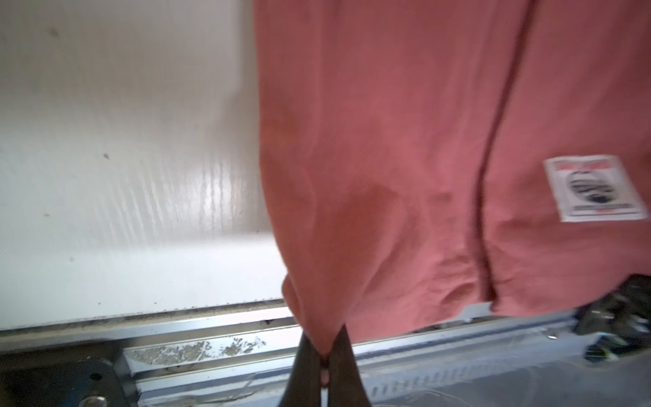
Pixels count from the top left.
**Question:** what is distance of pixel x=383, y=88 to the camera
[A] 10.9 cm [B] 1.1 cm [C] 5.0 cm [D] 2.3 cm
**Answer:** [A]

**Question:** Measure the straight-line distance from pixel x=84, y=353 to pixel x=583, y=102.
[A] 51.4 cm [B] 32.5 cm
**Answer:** [B]

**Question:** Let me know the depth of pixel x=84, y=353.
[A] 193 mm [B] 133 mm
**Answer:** [B]

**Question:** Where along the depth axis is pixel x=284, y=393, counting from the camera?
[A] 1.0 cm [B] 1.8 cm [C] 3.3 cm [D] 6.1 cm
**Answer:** [D]

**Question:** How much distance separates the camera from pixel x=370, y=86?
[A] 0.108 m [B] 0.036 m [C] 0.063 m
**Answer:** [A]

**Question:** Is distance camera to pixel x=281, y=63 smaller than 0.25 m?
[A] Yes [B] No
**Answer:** [A]

